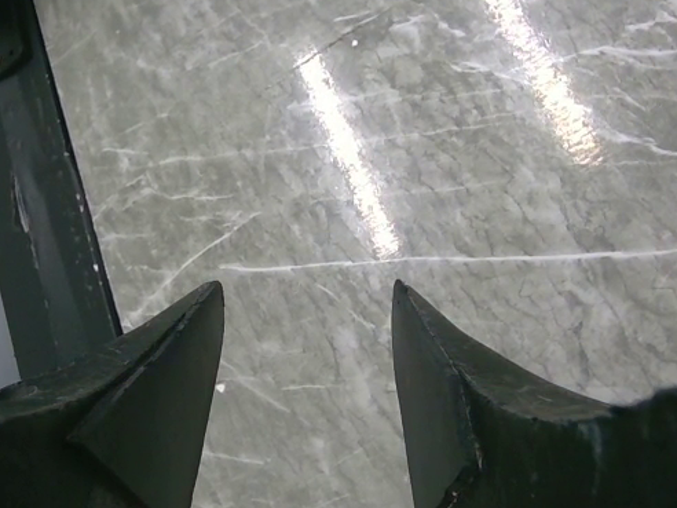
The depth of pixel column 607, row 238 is 0.275 m.
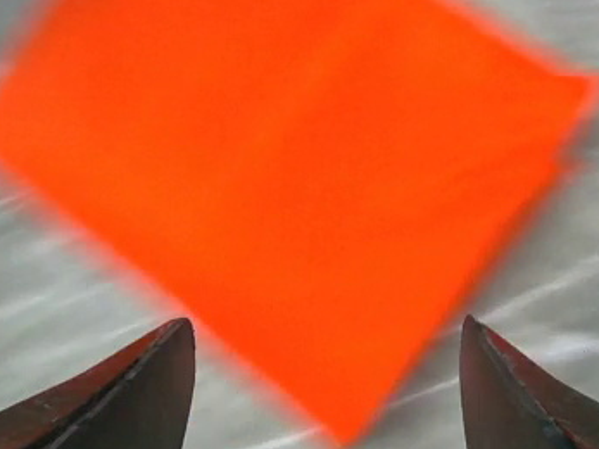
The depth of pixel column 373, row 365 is 0.294 m.
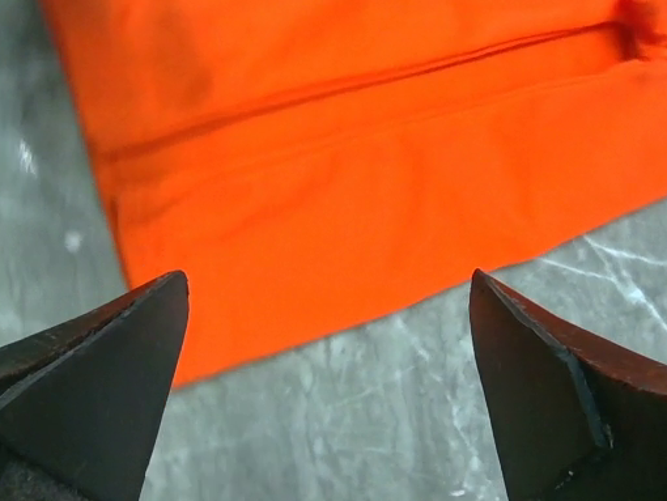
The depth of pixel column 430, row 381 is 0.314 m.
